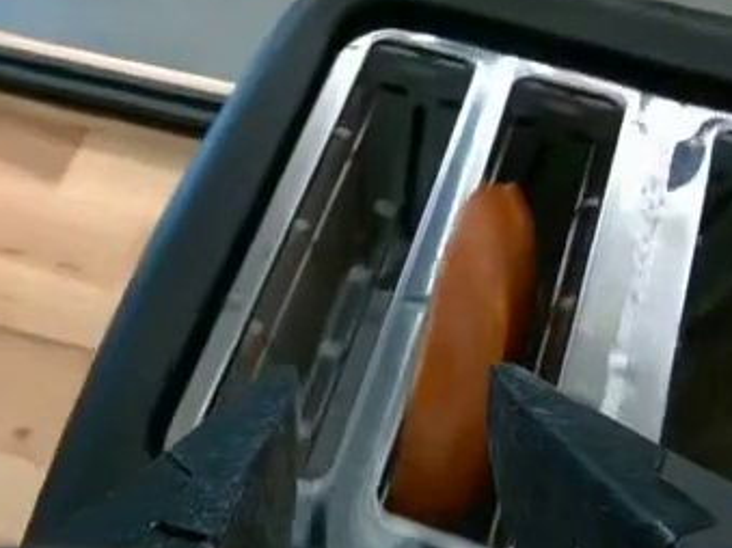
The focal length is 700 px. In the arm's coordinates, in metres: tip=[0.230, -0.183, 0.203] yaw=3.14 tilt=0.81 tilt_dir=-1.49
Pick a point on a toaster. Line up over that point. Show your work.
Toaster: at (303, 158)
Going straight down, the gripper lands at: (407, 473)
Error right in the image ≈ -0.026 m
Error up in the image ≈ 0.085 m
Image right, in the arm's axes = (cos(yaw), sin(yaw)) = (cos(3.14), sin(3.14)) = (-1.000, 0.002)
Image up, in the arm's axes = (-sin(yaw), cos(yaw)) = (-0.002, -1.000)
Move = error right × image right + error up × image up = -0.026 × (-1.000, 0.002) + 0.085 × (-0.002, -1.000) = (0.026, -0.085) m
New position = tip + move = (0.230, -0.183) + (0.026, -0.085) = (0.256, -0.268) m
Distance to move = √(0.026² + (-0.085)²) = 0.089 m
Lined up already (within 0.02 m)? 0.089 ≥ 0.02, so no
